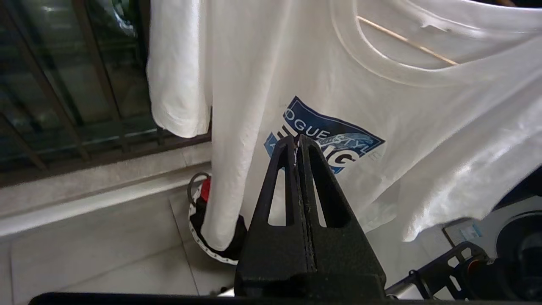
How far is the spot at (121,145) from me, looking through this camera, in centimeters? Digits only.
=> 91.1
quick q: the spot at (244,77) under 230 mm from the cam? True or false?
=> False.
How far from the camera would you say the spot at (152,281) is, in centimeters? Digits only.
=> 98.9
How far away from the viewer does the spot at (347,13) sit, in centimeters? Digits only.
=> 24.5
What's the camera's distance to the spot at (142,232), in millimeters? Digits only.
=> 1045
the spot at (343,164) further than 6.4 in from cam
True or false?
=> True.
